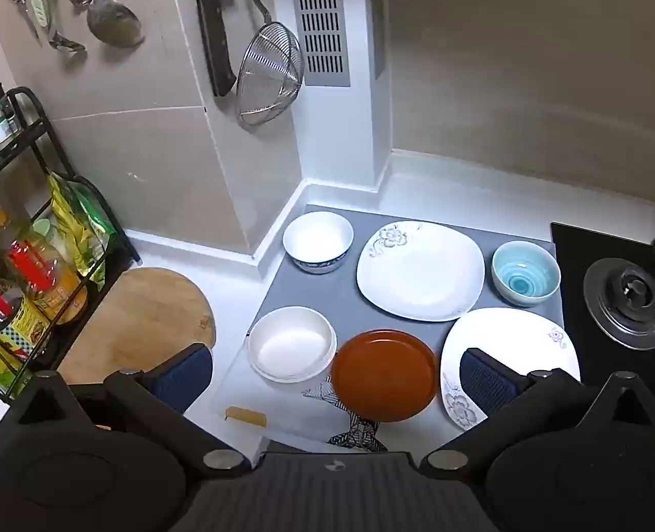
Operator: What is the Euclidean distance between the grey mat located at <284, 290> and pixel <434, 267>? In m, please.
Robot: Around 0.257 metres, point to point.
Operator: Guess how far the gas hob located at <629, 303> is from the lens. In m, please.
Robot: Around 0.501 metres.
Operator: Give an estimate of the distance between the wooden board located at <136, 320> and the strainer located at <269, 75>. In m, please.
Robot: Close to 0.465 metres.
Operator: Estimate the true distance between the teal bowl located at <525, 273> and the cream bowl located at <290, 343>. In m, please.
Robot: I'd say 0.414 metres.
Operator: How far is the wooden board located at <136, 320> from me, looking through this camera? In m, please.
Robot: Roughly 0.619 metres from the viewpoint.
